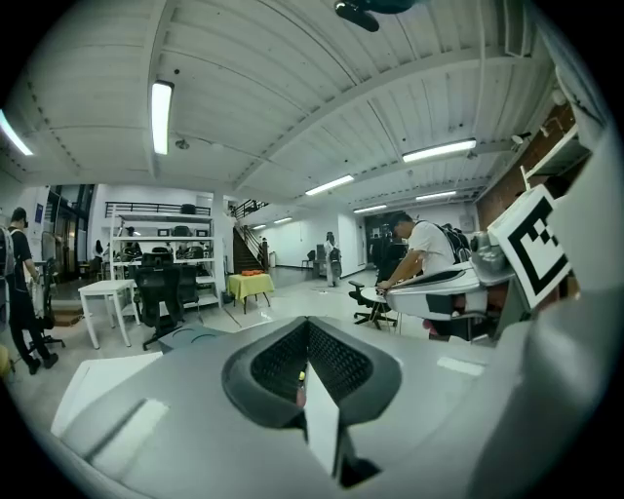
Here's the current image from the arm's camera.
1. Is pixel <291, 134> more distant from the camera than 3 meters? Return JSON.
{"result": false}
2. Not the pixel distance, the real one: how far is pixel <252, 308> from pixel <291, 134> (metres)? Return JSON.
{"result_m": 3.12}
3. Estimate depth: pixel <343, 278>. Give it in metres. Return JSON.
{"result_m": 5.08}
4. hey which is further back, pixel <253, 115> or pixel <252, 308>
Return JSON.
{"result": "pixel <252, 308>"}
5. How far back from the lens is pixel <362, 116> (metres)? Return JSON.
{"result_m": 1.58}
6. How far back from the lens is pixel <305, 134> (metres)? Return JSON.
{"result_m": 1.76}
